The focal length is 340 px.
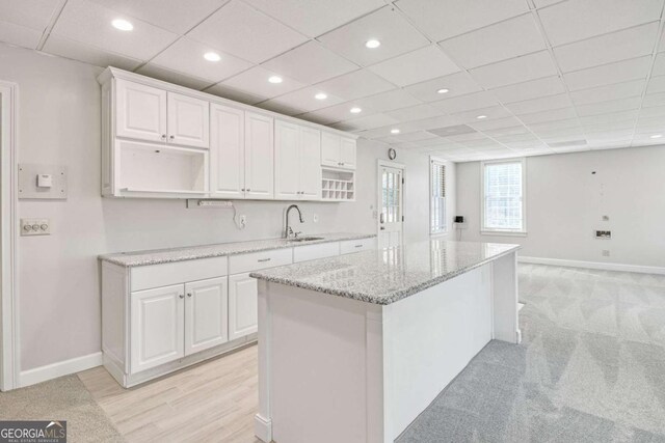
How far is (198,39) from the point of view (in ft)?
7.84

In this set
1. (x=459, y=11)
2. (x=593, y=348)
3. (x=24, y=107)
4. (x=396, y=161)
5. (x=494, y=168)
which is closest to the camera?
(x=459, y=11)

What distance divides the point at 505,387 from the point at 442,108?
296 cm

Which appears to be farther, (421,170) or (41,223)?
(421,170)

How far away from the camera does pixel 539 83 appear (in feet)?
10.5

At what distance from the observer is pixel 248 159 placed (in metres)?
3.56

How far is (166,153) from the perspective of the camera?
316 cm

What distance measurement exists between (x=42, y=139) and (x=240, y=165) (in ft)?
5.06

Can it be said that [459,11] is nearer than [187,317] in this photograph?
Yes

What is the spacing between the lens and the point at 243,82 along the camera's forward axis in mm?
3180

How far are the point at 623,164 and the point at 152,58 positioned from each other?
318 inches

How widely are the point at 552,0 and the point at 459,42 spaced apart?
0.60 meters

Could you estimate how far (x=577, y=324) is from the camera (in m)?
3.69

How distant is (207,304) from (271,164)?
1.67 metres

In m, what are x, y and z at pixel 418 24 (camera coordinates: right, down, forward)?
(0.55, -1.27, 2.21)

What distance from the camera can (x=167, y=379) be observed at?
262 centimetres

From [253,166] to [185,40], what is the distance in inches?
55.2

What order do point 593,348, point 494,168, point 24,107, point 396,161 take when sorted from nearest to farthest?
1. point 24,107
2. point 593,348
3. point 396,161
4. point 494,168

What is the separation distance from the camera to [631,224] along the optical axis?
658 centimetres

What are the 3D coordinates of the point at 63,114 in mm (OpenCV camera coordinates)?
(-2077, -828, 2650)

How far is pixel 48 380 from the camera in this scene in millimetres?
2566

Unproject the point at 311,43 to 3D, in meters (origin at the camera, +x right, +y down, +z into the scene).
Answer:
(-0.15, -1.28, 2.46)

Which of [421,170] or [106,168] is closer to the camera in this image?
[106,168]
